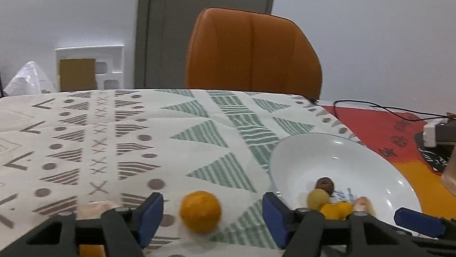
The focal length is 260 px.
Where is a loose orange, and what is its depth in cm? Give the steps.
Location: (201, 215)
Edge pixels: (179, 208), (221, 217)
Apparent span = √((221 − 179)² + (217 − 208)²) = 43 px
Physical span ≈ 3.9 cm
Distance = focal length × physical span / apparent span = 260 × 3.9 / 43 = 23.6 cm
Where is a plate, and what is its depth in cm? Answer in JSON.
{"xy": [374, 158], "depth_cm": 32.6}
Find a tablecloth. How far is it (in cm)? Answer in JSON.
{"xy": [42, 147], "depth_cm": 29.3}
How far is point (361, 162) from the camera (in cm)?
33.1
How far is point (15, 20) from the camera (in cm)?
117.7
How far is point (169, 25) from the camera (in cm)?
152.8
